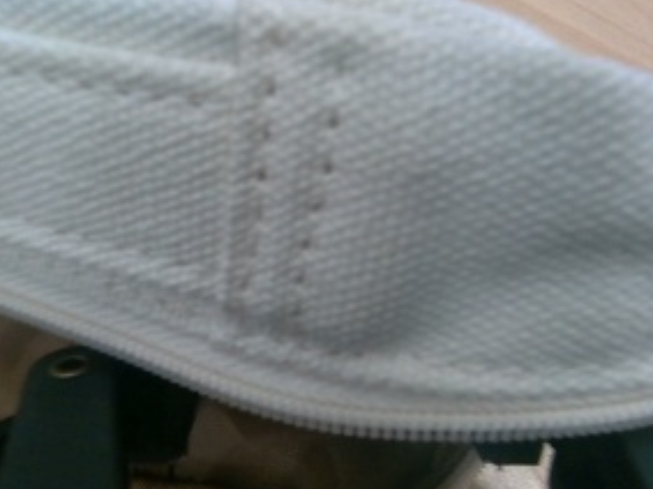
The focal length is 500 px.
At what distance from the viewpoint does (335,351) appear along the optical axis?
5.8 centimetres

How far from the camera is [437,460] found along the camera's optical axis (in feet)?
0.304

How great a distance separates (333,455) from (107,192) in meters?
0.062

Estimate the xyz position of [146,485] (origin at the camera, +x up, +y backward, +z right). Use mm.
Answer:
(-43, -86, -32)

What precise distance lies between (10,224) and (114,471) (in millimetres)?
33

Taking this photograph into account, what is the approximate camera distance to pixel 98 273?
0.059 m

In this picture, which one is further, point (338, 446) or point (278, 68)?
point (338, 446)

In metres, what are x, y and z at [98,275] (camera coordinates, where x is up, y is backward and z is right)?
(-0.004, -0.059, -0.028)

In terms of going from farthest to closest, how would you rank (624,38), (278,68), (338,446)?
1. (624,38)
2. (338,446)
3. (278,68)

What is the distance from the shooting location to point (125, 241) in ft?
0.192

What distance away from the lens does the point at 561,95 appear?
0.054m

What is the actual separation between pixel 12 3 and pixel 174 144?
0.028 m

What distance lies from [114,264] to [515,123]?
4.8 centimetres

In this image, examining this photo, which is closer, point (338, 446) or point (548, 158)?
point (548, 158)

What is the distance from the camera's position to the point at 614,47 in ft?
0.533

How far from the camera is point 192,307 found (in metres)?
0.059

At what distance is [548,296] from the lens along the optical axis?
0.193 ft

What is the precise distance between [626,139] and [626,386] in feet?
0.093

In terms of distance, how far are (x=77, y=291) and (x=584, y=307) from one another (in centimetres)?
6.0

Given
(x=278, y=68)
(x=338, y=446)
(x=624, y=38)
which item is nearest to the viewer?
(x=278, y=68)

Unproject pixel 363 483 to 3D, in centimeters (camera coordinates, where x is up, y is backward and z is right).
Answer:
(-4.3, -9.1, 0.6)

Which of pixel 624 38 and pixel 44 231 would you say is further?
pixel 624 38

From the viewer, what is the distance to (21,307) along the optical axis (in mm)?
61
